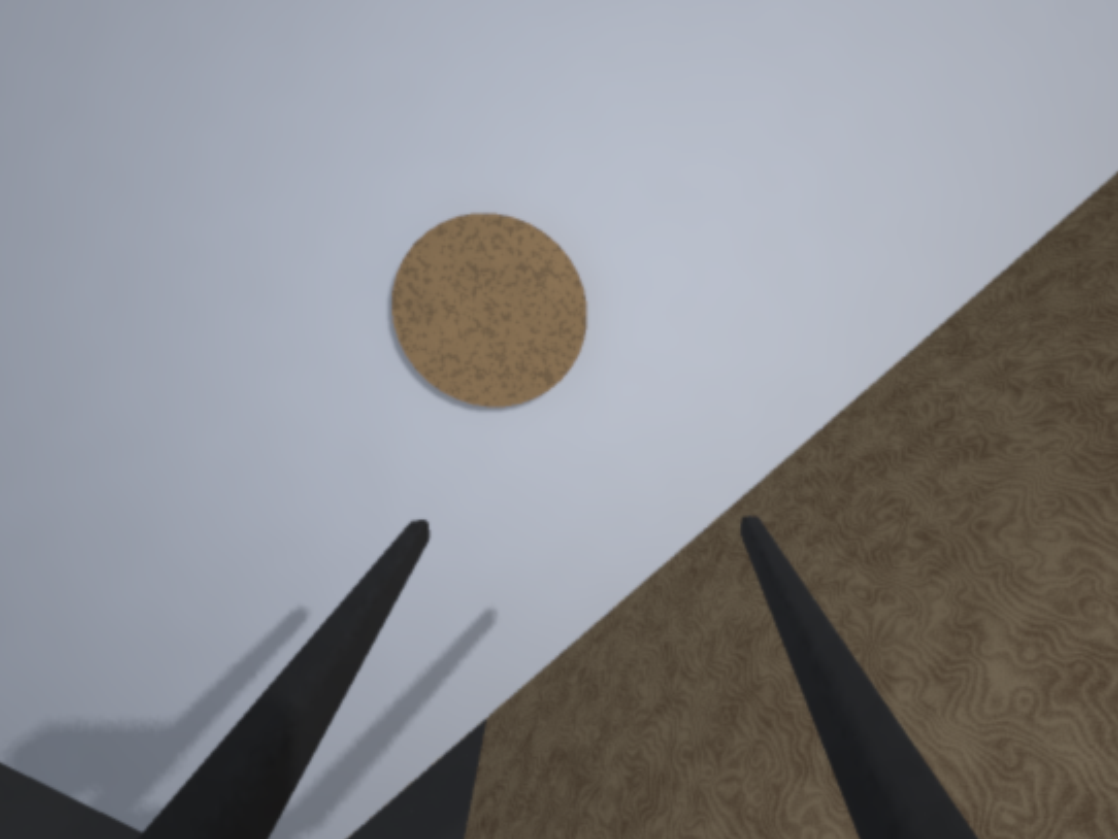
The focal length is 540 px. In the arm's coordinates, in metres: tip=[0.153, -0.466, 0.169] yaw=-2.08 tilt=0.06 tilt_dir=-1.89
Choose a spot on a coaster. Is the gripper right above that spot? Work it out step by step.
Coaster: at (489, 310)
Spot straight below the gripper: (582, 410)
Gap right in the image ≈ -0.044 m
Gap up in the image ≈ 0.054 m
Image right, in the arm's axes = (cos(yaw), sin(yaw)) = (cos(-2.08), sin(-2.08)) = (-0.487, -0.873)
Image up, in the arm's axes = (-sin(yaw), cos(yaw)) = (0.873, -0.487)
Move = gap right · image right + gap up · image up = -0.044 · (-0.487, -0.873) + 0.054 · (0.873, -0.487) = (0.069, 0.012) m
New position = tip + move = (0.153, -0.466) + (0.069, 0.012) = (0.222, -0.454) m
Length of the move = √(0.069² + 0.012²) = 0.070 m
Lined up (within 0.02 m)? 0.070 ≥ 0.02, so no
